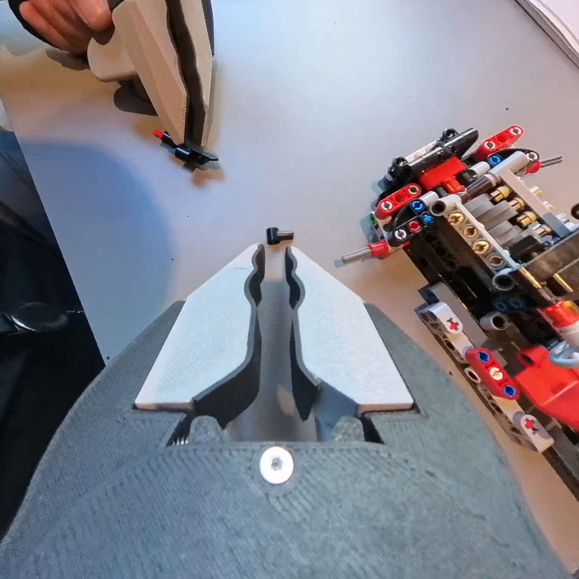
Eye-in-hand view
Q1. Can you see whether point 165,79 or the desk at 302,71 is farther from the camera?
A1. The desk at 302,71

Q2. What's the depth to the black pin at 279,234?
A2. 15.9 centimetres

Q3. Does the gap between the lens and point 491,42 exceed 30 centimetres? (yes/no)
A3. No

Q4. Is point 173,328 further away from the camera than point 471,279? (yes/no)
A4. No

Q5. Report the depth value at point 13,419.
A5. 15.0 centimetres

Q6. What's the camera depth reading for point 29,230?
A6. 26.7 centimetres

